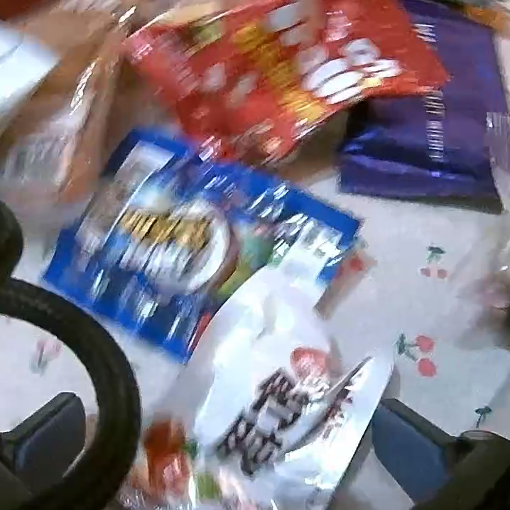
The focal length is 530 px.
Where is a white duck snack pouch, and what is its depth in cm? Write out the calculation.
Pixel: (254, 438)
Opposite edges: (180, 375), (342, 476)
Size in the image = sqrt((342 - 180)**2 + (476 - 375)**2) = 191 px
True size ~ 5.6 cm
Depth = focal length * true size / size in the image = 530 * 5.6 / 191 = 15.5 cm
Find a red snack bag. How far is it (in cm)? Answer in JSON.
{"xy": [254, 76], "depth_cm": 17.2}
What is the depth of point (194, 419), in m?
0.150
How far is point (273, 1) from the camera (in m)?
0.161
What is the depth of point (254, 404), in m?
0.147
